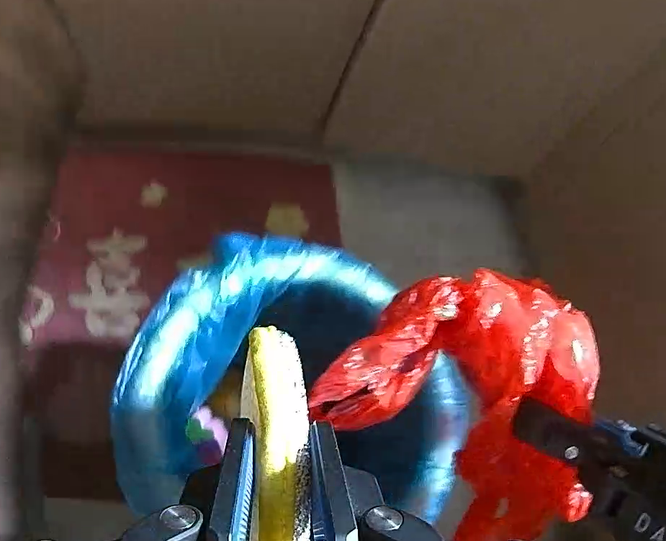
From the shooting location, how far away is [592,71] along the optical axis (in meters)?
0.500

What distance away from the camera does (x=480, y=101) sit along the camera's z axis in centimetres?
57.0

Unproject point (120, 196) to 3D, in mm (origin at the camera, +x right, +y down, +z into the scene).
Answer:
(-312, -117, 600)

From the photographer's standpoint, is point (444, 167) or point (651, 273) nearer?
point (651, 273)

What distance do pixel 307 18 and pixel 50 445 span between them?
0.590 m

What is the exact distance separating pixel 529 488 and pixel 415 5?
0.470 metres

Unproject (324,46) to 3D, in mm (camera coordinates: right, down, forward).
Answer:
(-3, -268, 480)

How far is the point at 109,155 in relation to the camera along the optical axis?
62.2 centimetres

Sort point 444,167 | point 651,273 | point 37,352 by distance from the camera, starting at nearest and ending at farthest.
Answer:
1. point 37,352
2. point 651,273
3. point 444,167

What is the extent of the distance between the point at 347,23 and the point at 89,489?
2.059 ft

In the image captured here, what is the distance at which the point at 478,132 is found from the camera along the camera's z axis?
0.632 meters

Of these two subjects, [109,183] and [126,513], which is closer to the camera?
[126,513]

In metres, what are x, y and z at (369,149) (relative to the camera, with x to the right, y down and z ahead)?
(0.058, -0.186, 0.667)

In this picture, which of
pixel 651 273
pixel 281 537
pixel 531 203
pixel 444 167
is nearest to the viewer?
pixel 281 537

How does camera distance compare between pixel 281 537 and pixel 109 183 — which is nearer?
pixel 281 537

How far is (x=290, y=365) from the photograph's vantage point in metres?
0.116

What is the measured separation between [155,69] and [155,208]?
0.213 m

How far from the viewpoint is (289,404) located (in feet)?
0.358

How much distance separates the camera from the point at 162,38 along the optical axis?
43.8 centimetres

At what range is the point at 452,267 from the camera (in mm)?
728

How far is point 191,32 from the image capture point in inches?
17.22

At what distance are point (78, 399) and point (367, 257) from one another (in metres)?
0.460

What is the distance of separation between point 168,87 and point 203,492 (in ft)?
1.790
